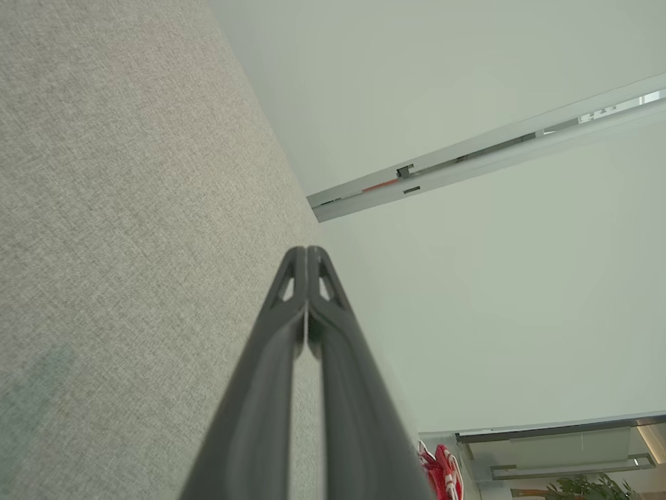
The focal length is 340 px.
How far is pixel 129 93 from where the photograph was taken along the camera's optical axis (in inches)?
7.60

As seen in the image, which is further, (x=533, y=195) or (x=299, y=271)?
(x=533, y=195)

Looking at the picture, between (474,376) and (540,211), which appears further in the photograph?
(474,376)

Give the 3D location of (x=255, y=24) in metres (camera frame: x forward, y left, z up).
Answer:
(0.579, 0.138, 0.409)

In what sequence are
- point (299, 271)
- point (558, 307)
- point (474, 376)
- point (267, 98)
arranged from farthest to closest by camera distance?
1. point (474, 376)
2. point (558, 307)
3. point (267, 98)
4. point (299, 271)

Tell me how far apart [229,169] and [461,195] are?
60.5 centimetres

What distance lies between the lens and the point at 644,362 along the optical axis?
99.4cm

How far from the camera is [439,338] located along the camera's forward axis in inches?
39.92

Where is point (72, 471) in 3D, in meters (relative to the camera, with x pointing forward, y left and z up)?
(0.126, 0.107, -0.092)

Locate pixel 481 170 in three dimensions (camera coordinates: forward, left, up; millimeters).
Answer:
(720, -305, 164)

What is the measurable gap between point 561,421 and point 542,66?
1.103m

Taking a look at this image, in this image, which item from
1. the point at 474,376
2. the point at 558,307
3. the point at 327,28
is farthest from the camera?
the point at 474,376

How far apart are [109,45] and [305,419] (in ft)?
1.018

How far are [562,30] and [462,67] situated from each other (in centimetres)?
16.0

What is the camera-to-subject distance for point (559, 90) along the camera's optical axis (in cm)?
62.0

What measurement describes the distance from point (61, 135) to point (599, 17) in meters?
0.760

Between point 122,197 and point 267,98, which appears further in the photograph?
point 267,98

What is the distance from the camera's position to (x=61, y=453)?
0.404 ft

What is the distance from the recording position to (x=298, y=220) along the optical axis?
1.292 ft

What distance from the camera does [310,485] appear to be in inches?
10.61

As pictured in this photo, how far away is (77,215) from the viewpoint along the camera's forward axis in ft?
0.480

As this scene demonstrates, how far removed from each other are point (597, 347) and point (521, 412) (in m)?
0.353

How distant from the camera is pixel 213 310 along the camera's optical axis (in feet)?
0.712
